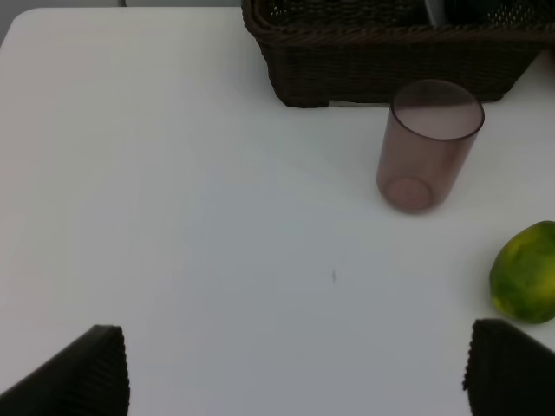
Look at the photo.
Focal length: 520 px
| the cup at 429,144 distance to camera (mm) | 369 |
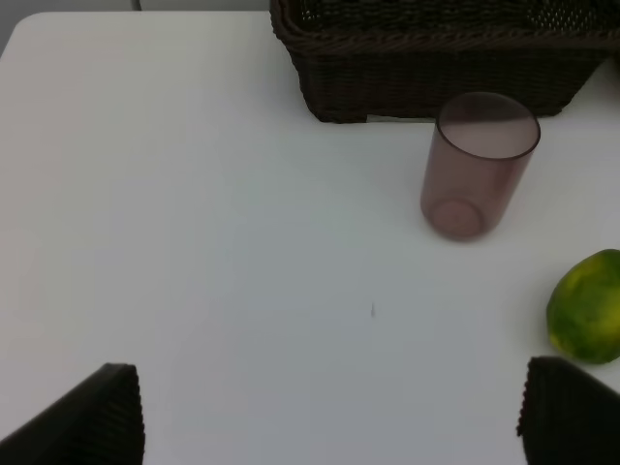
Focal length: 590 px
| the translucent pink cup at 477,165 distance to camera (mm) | 372 |
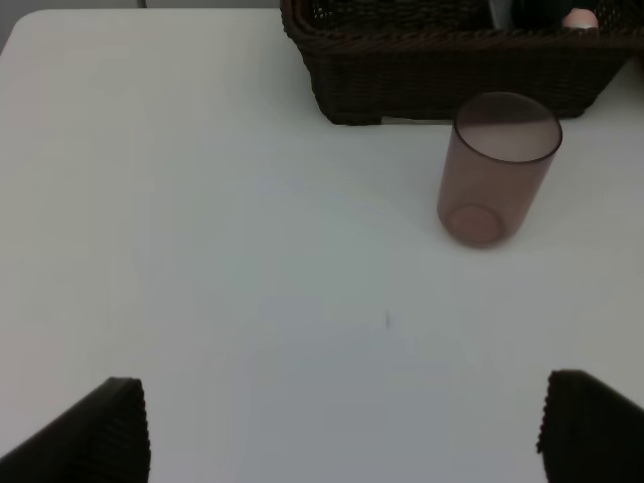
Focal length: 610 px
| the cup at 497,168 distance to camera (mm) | 370 |
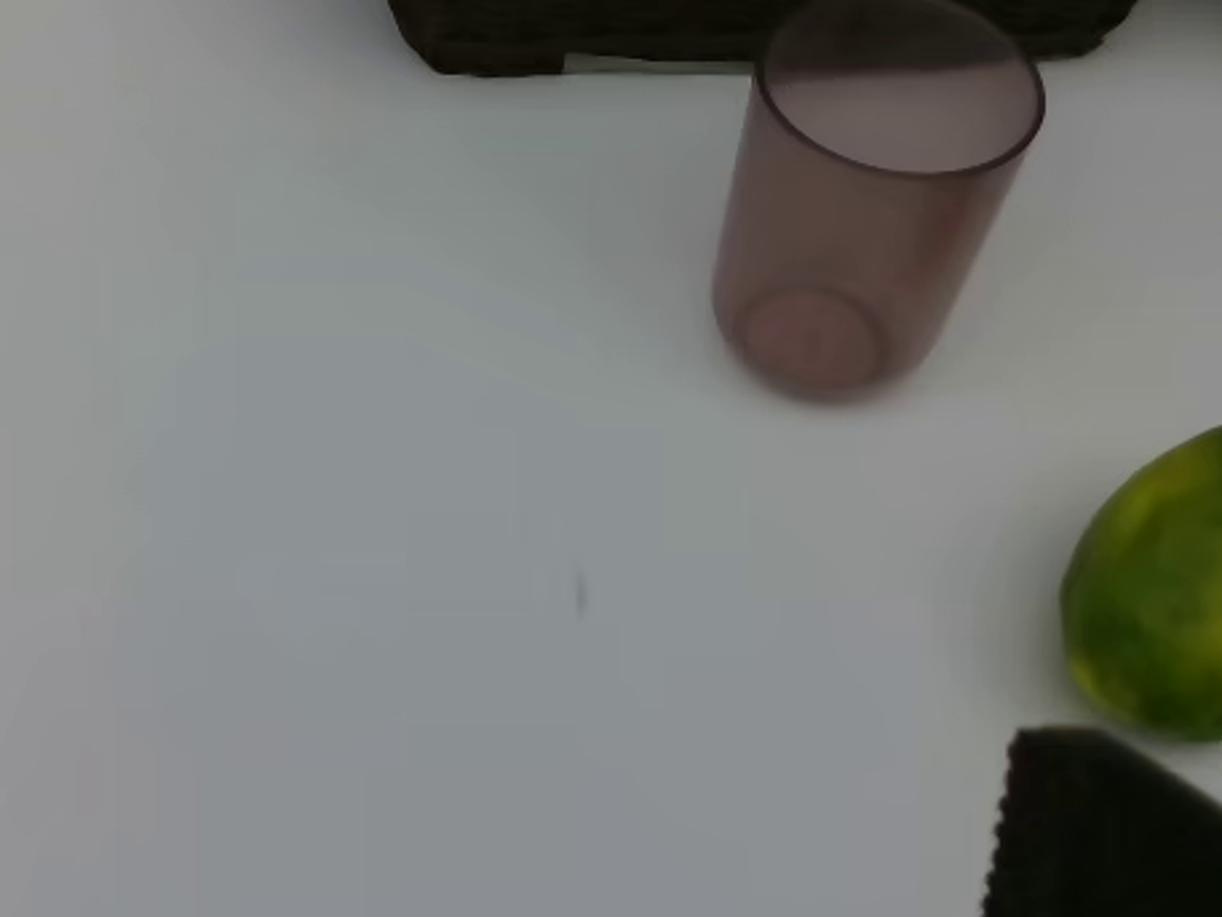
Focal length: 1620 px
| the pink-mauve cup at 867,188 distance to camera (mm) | 371 |
